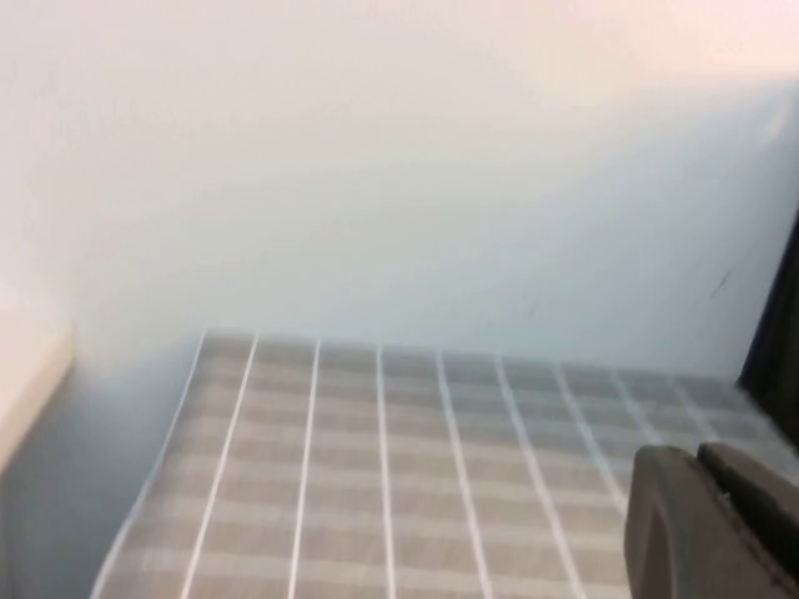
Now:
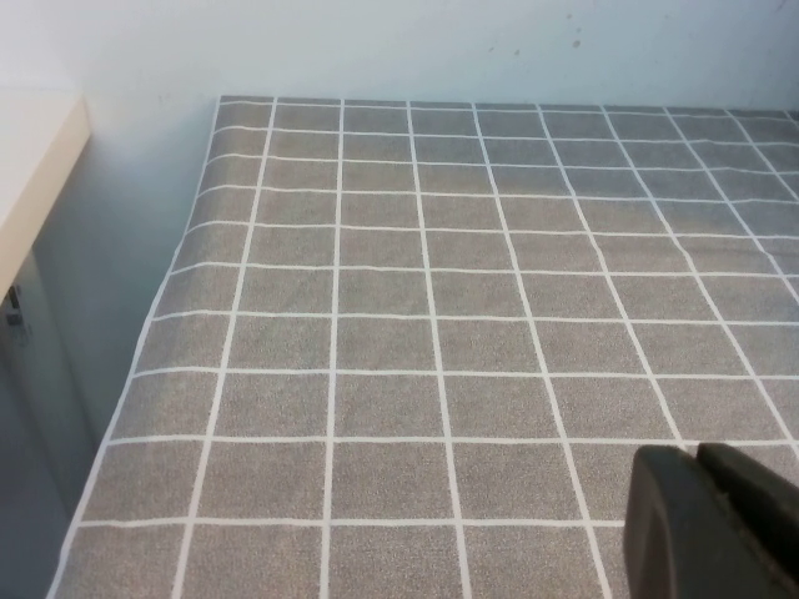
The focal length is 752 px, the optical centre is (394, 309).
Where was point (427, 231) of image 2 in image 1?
[390, 484]
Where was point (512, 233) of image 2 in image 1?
[471, 492]
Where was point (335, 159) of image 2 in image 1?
[307, 399]
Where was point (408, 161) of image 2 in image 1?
[376, 407]
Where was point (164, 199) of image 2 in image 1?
[135, 418]
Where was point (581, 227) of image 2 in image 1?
[535, 491]
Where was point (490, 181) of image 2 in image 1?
[452, 432]
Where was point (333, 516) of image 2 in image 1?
out of view
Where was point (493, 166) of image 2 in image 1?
[456, 419]
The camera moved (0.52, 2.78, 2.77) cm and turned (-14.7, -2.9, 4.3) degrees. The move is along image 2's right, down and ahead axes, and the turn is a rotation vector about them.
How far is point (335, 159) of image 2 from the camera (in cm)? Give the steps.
In image 1: (307, 399)
Lens distortion: small
Corrected for the turn = (307, 399) rotated by (14.7, 2.9, -4.3) degrees = (345, 210)
Parallax in y = 210 - 159 = 51 px
Pixels from centre = 210 - 309 = -99 px
Depth = (focal length * move down - pixels from centre * move ahead) / parallax = (752 * 2.78 - (-99) * 2.77) / 51 = (2090.56 - (-274.23)) / 51 = 2364.79 / 51 = 46.4 cm
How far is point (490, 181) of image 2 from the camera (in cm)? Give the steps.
In image 1: (452, 432)
Lens distortion: small
Corrected for the turn = (452, 432) rotated by (14.7, 2.9, -4.3) degrees = (492, 232)
Parallax in y = 232 - 181 = 51 px
Pixels from centre = 232 - 309 = -77 px
Depth = (focal length * move down - pixels from centre * move ahead) / parallax = (752 * 2.78 - (-77) * 2.77) / 51 = (2090.56 - (-213.29)) / 51 = 2303.85 / 51 = 45.2 cm
